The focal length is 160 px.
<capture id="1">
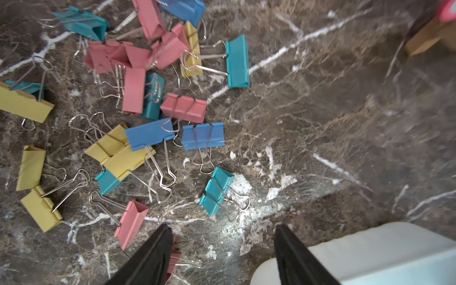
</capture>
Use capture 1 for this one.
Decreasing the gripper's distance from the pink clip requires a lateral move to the left.
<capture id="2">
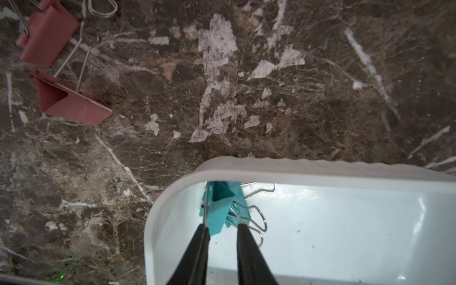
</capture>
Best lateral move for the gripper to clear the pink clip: right.
